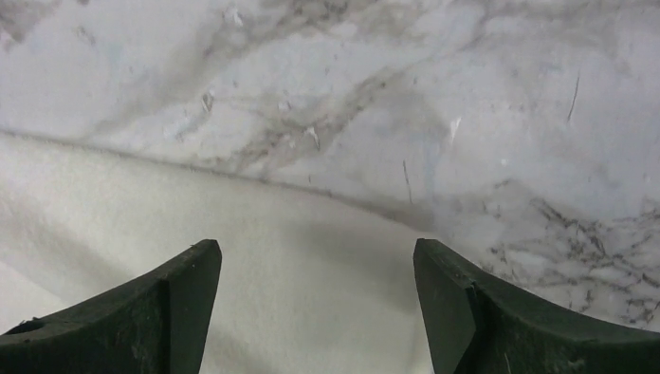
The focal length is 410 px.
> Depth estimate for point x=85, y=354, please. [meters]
approx. 0.068 meters
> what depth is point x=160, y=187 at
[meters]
approx. 0.224 meters
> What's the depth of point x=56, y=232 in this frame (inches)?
approx. 9.4 inches
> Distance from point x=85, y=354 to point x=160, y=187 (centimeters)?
approx. 16.6 centimeters
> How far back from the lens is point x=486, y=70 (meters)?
approx. 0.189 meters
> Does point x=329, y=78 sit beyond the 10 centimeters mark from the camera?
yes
